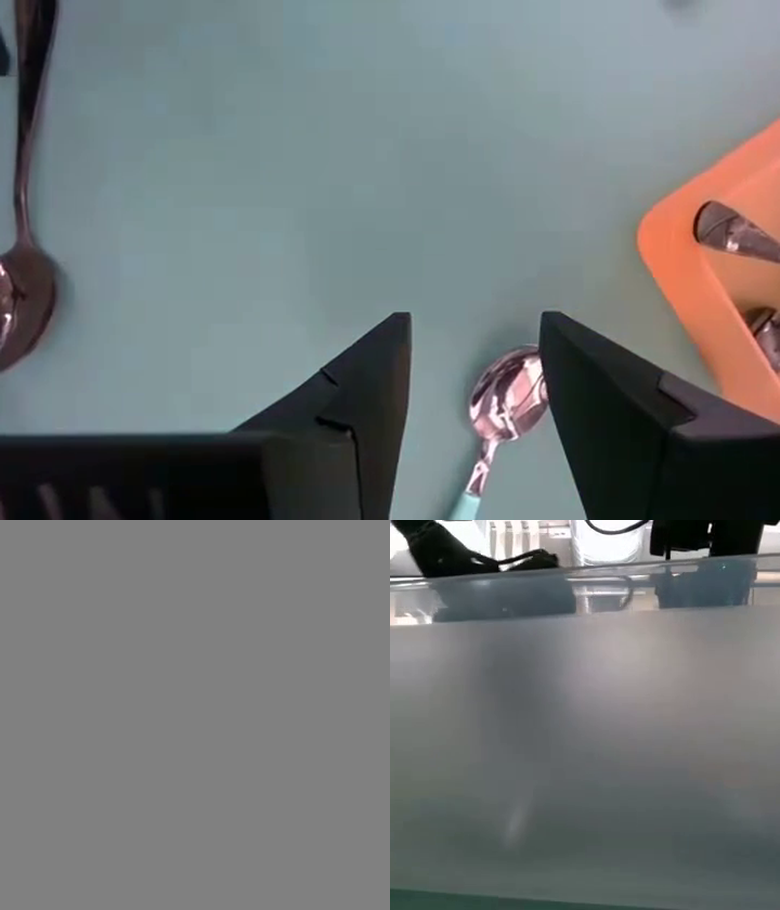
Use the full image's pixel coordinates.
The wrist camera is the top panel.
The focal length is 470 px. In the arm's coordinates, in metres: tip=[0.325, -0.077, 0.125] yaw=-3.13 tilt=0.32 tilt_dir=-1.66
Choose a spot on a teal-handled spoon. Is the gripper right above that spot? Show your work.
Teal-handled spoon: at (500, 405)
Where the gripper would land: (456, 285)
Gap right in the image ≈ 0.020 m
Gap up in the image ≈ -0.059 m
Image right, in the arm's axes = (cos(yaw), sin(yaw)) = (cos(-3.13), sin(-3.13)) = (-1.000, -0.012)
Image up, in the arm's axes = (-sin(yaw), cos(yaw)) = (0.012, -1.000)
Move = gap right × image right + gap up × image up = 0.020 × (-1.000, -0.012) + (-0.059) × (0.012, -1.000) = (-0.021, 0.059) m
Target = tip + move = (0.325, -0.077) + (-0.021, 0.059) = (0.304, -0.018) m
Distance to move = √((-0.021)² + 0.059²) = 0.063 m
Lined up (within 0.02 m)? 0.063 ≥ 0.02, so no
